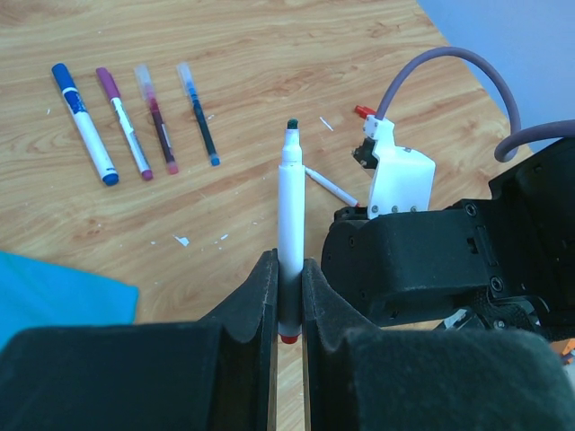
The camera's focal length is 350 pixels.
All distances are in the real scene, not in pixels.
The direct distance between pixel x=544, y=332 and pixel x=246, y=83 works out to 416 millimeters.
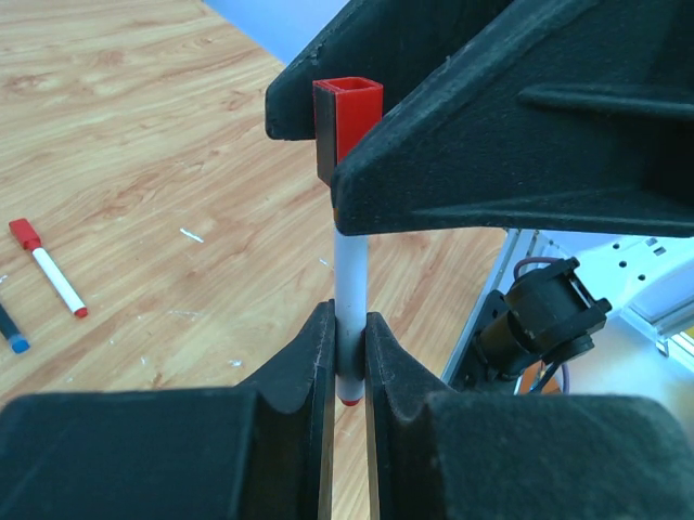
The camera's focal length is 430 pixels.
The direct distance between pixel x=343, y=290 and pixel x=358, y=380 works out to 32 millimeters.
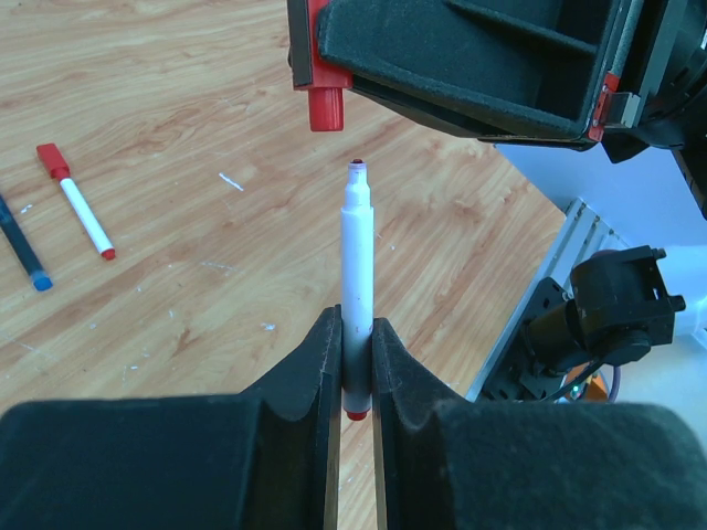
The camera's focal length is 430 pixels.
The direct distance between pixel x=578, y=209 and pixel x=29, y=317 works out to 681 millimeters.
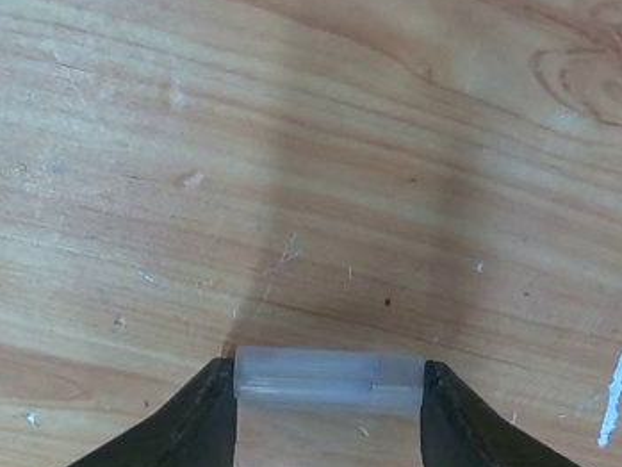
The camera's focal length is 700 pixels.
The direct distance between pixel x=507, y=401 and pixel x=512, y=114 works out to 65 millimeters.
